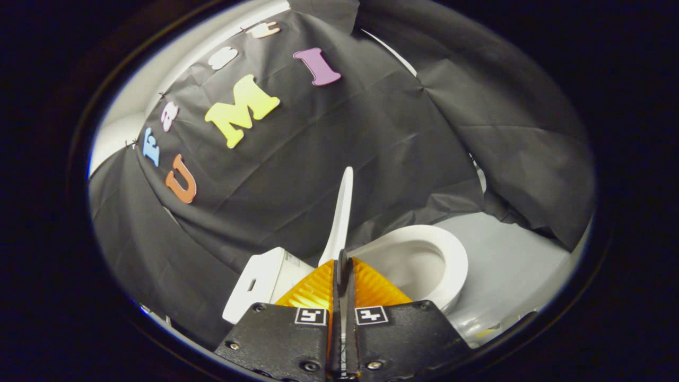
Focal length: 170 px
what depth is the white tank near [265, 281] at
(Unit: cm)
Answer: 39.5
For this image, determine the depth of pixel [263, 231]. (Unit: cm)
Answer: 106.1
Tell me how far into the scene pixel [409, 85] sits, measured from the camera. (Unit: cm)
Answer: 65.7
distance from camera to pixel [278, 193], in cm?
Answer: 95.3
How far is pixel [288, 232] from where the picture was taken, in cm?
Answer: 109.2
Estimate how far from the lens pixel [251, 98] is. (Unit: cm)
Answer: 66.4
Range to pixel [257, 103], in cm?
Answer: 68.4
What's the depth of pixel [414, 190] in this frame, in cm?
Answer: 102.4
